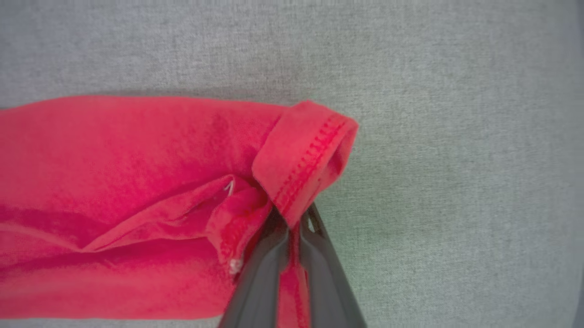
The camera is separated from the spot at pixel (437, 210) by 12.9cm.
The camera is separated from the spot at pixel (179, 243) by 11.3cm.
The camera is separated from the spot at pixel (224, 79) by 12.5cm.
The camera is separated from the spot at pixel (407, 280) by 13.0cm.
The camera is separated from the spot at pixel (110, 164) by 11.3cm.
The camera is separated from the spot at pixel (358, 201) by 12.7cm.
From the lens, the spot at pixel (96, 152) is about 11.2cm away.
distance from the spot at pixel (224, 79) to the spot at pixel (96, 152) is roughly 7.6cm
